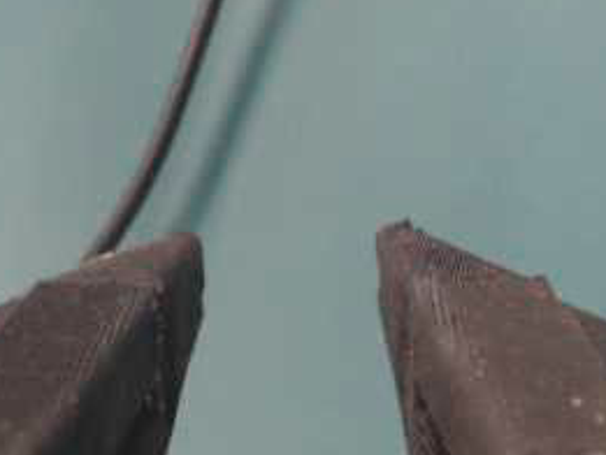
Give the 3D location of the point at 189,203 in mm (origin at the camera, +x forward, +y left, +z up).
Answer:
(266, 20, 4)

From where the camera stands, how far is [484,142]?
10.00 inches

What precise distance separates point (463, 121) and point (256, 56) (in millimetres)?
41

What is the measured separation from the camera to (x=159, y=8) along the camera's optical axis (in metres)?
0.283

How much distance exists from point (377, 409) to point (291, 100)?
0.060 meters

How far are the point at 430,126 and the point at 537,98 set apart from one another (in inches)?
0.73

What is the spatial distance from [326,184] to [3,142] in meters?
0.064

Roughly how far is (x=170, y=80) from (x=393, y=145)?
0.149ft

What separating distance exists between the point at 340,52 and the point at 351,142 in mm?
18

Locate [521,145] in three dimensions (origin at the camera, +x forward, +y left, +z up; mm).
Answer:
(252, -36, 14)

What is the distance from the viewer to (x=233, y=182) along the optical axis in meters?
0.265

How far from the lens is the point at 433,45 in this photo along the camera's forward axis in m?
0.264

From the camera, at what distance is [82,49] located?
28.4 cm

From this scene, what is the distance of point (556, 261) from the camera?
0.243 metres

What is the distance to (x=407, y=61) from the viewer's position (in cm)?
26.4

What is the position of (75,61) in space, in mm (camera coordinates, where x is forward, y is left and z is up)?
(283, 43, 31)

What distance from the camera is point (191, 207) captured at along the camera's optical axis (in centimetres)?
26.5

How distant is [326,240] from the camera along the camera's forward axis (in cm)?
25.6
